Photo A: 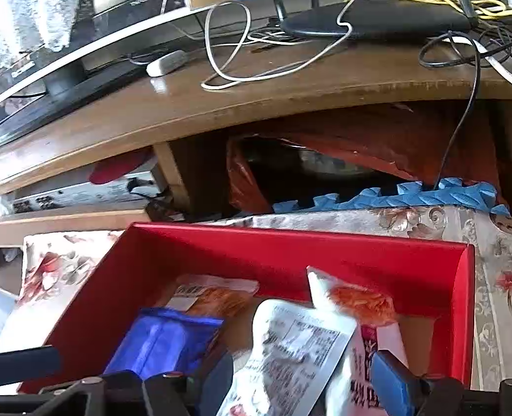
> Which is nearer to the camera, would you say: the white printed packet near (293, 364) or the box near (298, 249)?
white printed packet
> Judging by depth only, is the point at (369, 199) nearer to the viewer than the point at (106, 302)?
No.
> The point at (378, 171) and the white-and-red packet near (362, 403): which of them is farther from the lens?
point at (378, 171)
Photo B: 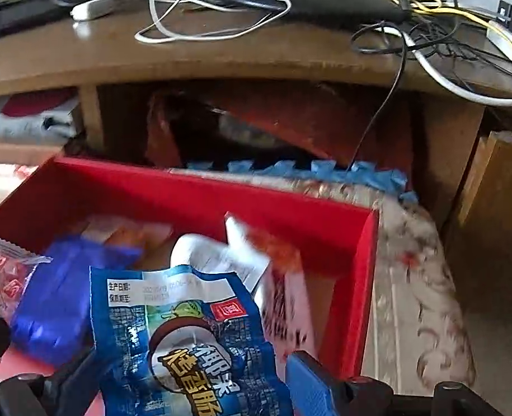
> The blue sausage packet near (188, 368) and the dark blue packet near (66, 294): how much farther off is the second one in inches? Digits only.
4.8
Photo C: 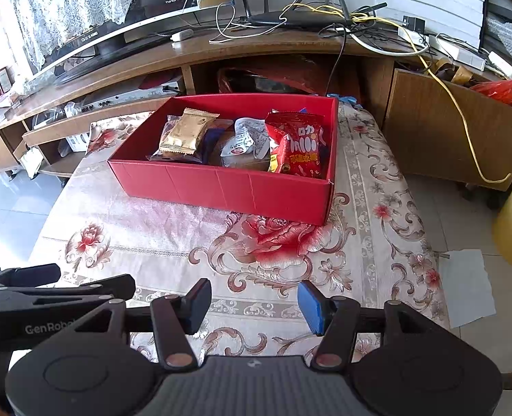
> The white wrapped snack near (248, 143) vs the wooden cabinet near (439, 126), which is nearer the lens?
white wrapped snack
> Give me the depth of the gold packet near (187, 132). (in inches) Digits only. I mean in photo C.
11.7
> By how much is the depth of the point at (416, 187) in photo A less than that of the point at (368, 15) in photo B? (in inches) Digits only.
2.6
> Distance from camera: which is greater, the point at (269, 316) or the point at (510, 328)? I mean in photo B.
point at (510, 328)
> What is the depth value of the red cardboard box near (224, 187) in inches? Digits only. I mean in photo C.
10.6
